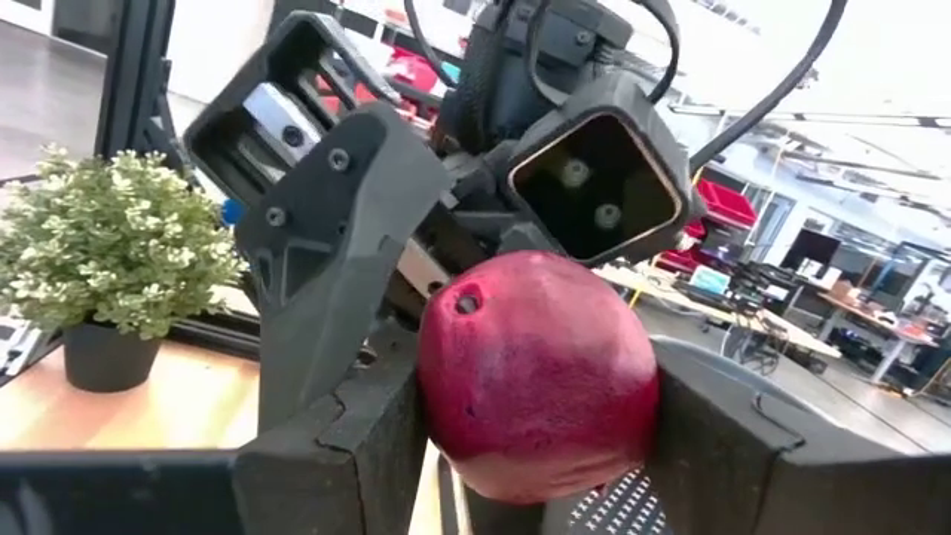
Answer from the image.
**Question:** How far from the camera would you say the dark red fruit at <540, 364> is in cm? Number only.
**Answer:** 7.9

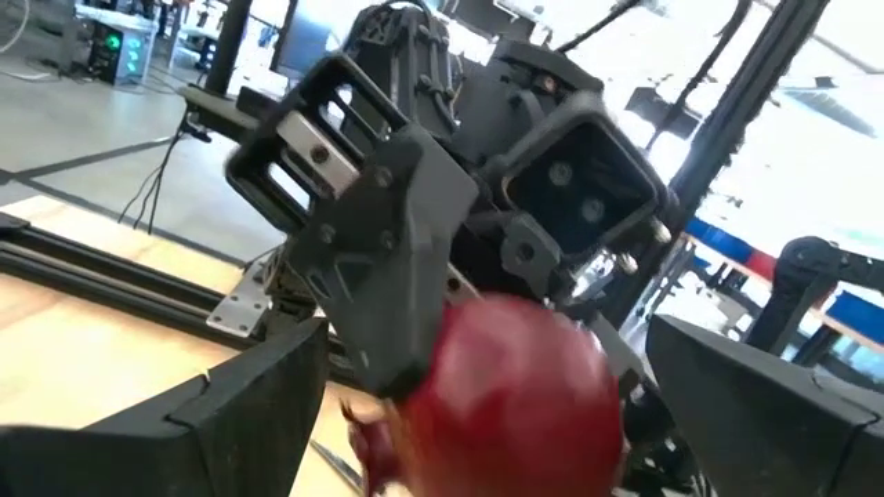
**Question:** How far from the camera would you say the dark red pomegranate-like fruit at <504, 430> is in cm? Number only.
**Answer:** 7.1

